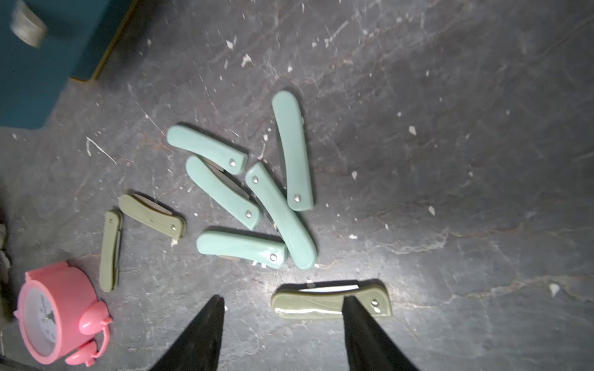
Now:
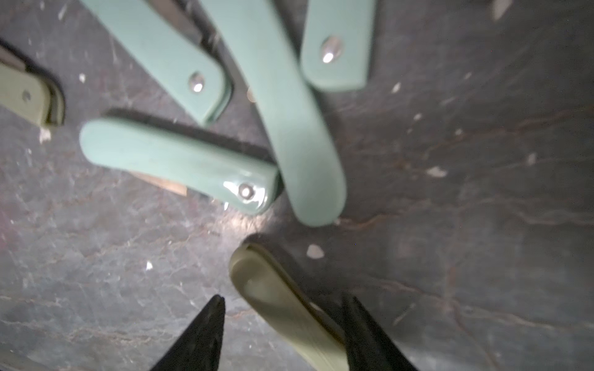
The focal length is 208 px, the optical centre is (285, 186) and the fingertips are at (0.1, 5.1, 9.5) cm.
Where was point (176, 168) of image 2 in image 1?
[240, 250]
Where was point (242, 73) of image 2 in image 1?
[265, 208]
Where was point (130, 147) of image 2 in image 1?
[219, 243]
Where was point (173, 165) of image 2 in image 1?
[239, 249]
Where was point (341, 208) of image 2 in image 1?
[314, 258]
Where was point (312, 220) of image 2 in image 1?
[303, 266]
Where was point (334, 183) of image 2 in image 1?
[309, 247]
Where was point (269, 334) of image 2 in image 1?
[296, 342]
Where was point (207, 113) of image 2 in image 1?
[253, 225]
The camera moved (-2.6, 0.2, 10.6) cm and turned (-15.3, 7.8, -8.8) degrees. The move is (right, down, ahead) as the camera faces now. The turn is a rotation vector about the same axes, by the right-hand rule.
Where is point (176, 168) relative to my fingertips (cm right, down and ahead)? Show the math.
Same point in image 1: (240, 250)
Lens distortion: small
Without the rotation = (240, 250) rotated by (15.3, -7.8, 8.8) degrees = (207, 184)
Parallax in x = 207 - 176 = 31 px
Pixels from centre = 207 - 285 = -78 px
Depth = (focal length * move right - pixels from centre * move ahead) / parallax = (208 * (-2.6) - (-78) * 10.6) / 31 = (-540.8 - (-826.8)) / 31 = 286 / 31 = 9.2 cm
Right of the camera = (x - centre x) * depth / focal length = (176 - 285) * 9.2 / 208 = -4.8 cm
Down from the camera = (y - centre y) * depth / focal length = (168 - 186) * 9.2 / 208 = -0.8 cm
Offset = (right, down, depth) - fingertips = (-4.8, -0.8, 9.2) - (0.1, 5.1, 9.5) = (-4.9, -5.9, -0.3) cm
If I closed now, would that point be between the fingertips? no
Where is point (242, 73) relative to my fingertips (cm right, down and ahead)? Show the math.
Same point in image 1: (265, 208)
Lens distortion: small, but non-square pixels can throw off triangulation
Depth by eye ≈ 7.6 cm
Right of the camera ≈ -1.6 cm
Down from the camera ≈ -3.8 cm
Offset = (right, down, depth) - fingertips = (-1.6, -3.8, 7.6) - (0.1, 5.1, 9.5) = (-1.7, -8.9, -1.9) cm
If I closed now, would that point be between the fingertips? no
